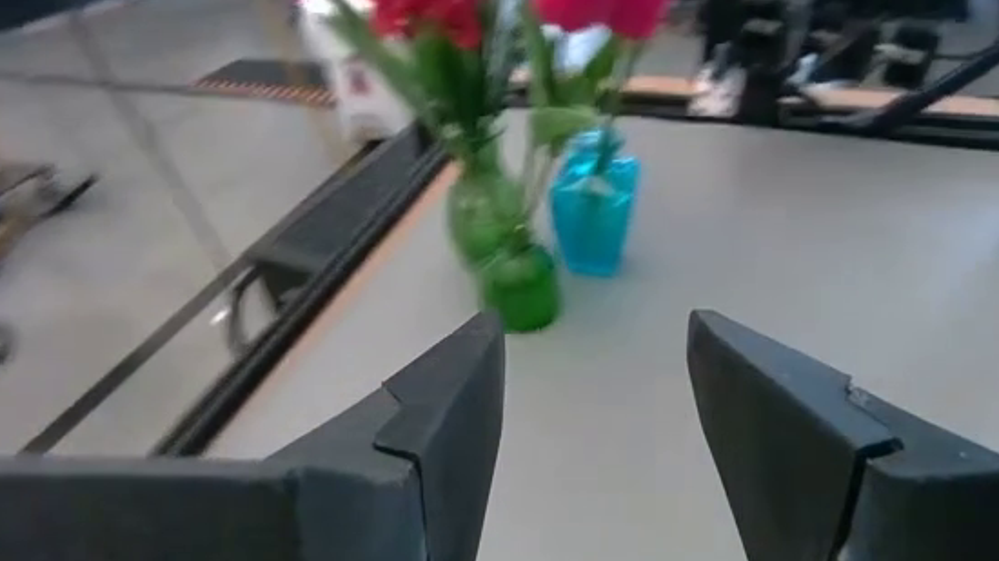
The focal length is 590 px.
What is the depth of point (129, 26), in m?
4.519
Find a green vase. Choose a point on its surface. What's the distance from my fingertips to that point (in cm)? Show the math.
Where the fingertips would meet: pixel (599, 348), depth: about 11.0 cm
Green vase: pixel (516, 275), depth: about 46.5 cm
Ahead = object depth - fingertip depth = 46.5 - 11.0 = 35.5 cm
Right of the fingertips: about -3.2 cm
Down from the fingertips: about 0.4 cm
Total distance = sqrt(ahead^2 + right^2 + down^2) = sqrt(35.5^2 + (-3.2)^2 + 0.4^2) = 35.6 cm
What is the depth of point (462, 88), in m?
0.446
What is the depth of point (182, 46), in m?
4.114
